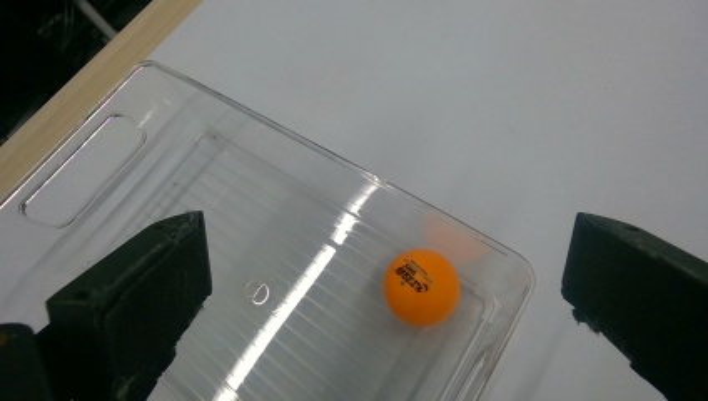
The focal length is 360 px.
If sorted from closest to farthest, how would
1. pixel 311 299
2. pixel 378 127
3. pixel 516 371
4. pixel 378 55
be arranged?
pixel 516 371 → pixel 311 299 → pixel 378 127 → pixel 378 55

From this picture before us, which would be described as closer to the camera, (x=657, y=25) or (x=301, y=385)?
(x=301, y=385)

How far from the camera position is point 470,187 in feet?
0.805

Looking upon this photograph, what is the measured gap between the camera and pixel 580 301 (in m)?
0.082

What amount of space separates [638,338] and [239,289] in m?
0.222

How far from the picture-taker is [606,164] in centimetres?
23.4

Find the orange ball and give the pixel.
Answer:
(423, 286)

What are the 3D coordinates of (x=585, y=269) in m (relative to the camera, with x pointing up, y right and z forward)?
(-0.016, 0.052, 0.081)

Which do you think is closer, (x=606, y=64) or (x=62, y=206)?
(x=62, y=206)

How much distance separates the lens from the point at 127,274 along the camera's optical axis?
6.0cm

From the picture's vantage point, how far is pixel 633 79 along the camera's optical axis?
254mm

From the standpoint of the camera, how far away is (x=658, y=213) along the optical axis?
21.7cm

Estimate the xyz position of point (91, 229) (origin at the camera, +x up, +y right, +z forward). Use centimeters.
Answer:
(-2.3, -21.3, 29.1)

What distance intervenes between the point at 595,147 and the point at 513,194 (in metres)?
0.064

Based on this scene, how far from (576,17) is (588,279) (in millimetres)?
290

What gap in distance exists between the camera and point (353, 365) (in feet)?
0.700

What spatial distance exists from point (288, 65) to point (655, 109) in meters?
0.282

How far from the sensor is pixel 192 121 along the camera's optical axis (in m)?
0.318
